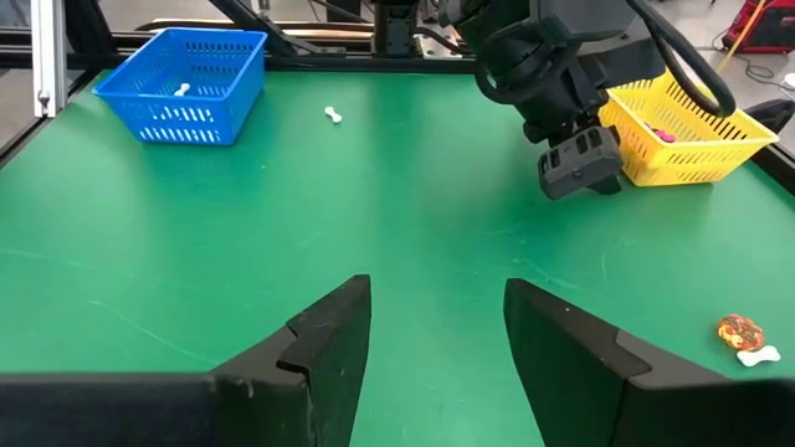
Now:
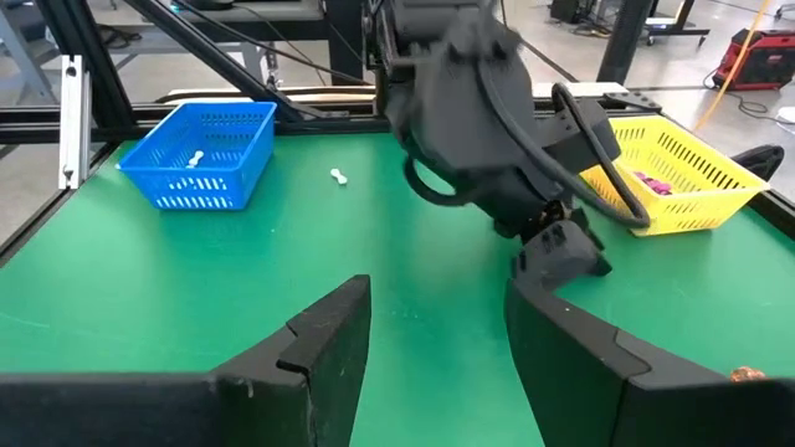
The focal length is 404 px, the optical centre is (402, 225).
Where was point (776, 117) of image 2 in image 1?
[782, 83]
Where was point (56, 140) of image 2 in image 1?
[29, 65]
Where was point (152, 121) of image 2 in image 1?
[133, 49]
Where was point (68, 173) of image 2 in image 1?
[44, 100]
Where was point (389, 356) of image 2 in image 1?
[382, 295]
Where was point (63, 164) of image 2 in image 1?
[38, 90]
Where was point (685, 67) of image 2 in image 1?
[694, 27]
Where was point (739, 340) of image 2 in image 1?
[732, 290]
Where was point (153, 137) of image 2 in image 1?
[133, 62]
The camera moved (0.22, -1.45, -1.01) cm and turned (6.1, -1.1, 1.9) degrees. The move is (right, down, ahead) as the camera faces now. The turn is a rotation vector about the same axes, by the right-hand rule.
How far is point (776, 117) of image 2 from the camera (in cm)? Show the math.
Same point in image 1: (782, 83)
Lens distortion: small
With the camera's turn undone = (782, 83) rotated by (-6.1, 1.1, -1.9) degrees = (780, 115)
Disparity in x = 780 − 776 = 4 px, too small to triangulate
Depth by eye ≈ 263.3 cm
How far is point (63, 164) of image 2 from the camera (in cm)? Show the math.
Same point in image 1: (38, 90)
Lens distortion: small
With the camera's turn undone = (38, 90) rotated by (-6.1, 1.1, -1.9) degrees = (58, 149)
Disparity in y = 149 − 164 = -15 px
Pixels from centre = 149 − 225 = -76 px
Depth = (focal length × move down − pixels from centre × move ahead) ÷ disparity = (404 × (-1.45) − (-76) × (-1.01)) ÷ (-15) = (-585.8 − 76.76) ÷ (-15) = -662.56 ÷ (-15) = 44.2 cm
